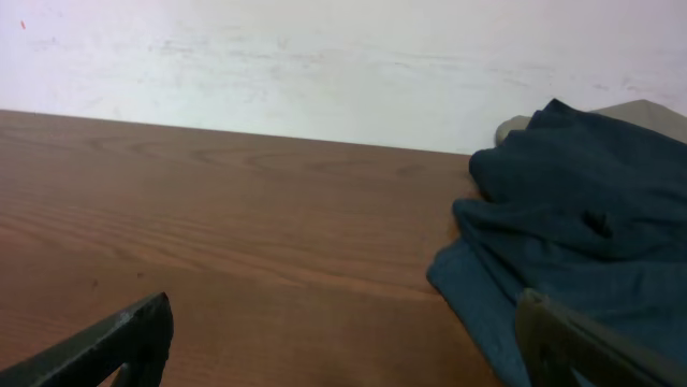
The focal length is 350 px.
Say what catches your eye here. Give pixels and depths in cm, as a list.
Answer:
- khaki-grey garment (645, 113): 48.1 cm

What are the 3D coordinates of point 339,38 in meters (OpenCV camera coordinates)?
(-0.001, -0.239, 0.540)

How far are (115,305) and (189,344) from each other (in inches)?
3.33

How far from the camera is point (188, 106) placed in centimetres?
64.1

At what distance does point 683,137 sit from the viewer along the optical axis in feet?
1.47

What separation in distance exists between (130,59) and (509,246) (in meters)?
0.67

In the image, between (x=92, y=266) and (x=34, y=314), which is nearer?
(x=34, y=314)

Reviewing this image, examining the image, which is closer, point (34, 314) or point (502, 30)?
point (34, 314)

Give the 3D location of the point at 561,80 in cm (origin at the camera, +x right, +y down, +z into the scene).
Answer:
(33.0, -16.7, 51.5)

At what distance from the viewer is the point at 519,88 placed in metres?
0.53

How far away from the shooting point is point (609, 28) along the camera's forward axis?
18.68 inches

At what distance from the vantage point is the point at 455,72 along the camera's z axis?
1.756 ft

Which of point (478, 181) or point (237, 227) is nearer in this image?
point (237, 227)

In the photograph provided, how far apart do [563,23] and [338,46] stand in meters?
0.32

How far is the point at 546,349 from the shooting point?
0.08 m

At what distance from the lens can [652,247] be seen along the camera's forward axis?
0.949 ft

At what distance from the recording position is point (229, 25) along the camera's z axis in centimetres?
55.8
